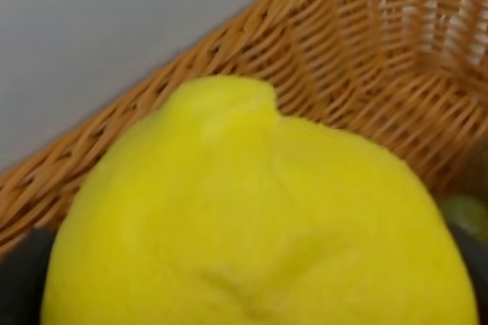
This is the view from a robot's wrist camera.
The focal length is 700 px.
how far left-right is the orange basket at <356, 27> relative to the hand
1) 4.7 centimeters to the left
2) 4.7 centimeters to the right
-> 2) 4.7 centimeters to the right
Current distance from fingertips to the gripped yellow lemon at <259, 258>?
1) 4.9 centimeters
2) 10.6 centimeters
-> 1) 4.9 centimeters
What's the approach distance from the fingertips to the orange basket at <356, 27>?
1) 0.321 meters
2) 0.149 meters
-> 2) 0.149 meters
